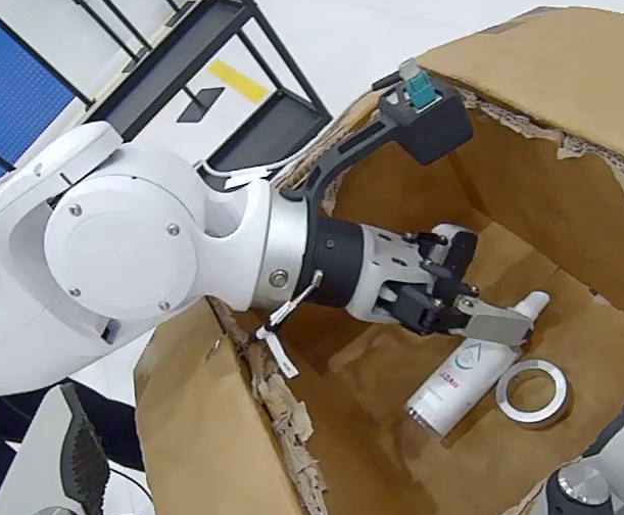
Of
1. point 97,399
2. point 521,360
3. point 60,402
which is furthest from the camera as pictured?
point 97,399

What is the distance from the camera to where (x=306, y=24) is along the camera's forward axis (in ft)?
9.123

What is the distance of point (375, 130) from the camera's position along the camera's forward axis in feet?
1.008

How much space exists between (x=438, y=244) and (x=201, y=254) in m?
0.173

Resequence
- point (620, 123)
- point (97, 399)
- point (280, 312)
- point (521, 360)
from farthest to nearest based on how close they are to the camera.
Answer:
point (97, 399) > point (521, 360) > point (280, 312) > point (620, 123)

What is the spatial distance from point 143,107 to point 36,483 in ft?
4.324

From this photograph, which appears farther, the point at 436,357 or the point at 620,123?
the point at 436,357

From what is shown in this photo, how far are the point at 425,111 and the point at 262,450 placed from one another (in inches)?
8.10

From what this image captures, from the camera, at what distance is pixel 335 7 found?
270.1 centimetres

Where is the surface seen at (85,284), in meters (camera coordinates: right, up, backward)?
(-0.116, -0.015, -0.257)

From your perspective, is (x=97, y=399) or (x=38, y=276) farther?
(x=97, y=399)

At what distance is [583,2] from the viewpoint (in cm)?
162.5

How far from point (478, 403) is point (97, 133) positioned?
0.307 meters

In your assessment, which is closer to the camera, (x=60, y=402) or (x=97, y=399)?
(x=60, y=402)

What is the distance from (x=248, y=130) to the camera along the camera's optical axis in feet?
5.037

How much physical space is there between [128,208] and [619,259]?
0.940 ft

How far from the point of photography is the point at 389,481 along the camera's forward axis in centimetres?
35.3

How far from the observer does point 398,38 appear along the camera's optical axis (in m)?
2.167

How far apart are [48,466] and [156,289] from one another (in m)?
0.177

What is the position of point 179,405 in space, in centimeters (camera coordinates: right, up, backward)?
(-9.3, -10.0, -32.8)

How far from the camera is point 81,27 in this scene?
3.673 meters

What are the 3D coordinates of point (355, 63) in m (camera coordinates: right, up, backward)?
(0.173, 0.827, -2.251)

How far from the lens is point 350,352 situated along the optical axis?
0.456 metres
